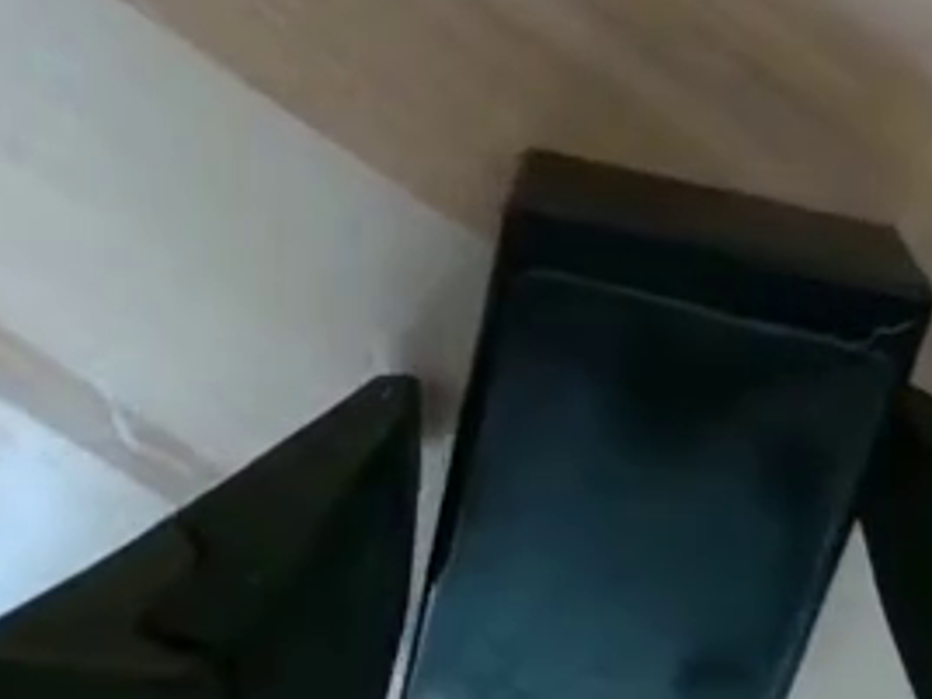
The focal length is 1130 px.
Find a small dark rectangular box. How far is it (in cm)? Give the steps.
Pixel: (711, 314)
Edges: (453, 461), (840, 550)
Size in pixels = sqrt((840 - 453)^2 + (550 - 461)^2) = 397 px
True size ≈ 2.9 cm
Depth = focal length * true size / size in pixels = 1130 * 2.9 / 397 = 8.3 cm
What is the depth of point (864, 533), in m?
0.10
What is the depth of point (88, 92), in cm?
8.6
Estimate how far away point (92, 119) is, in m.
0.09
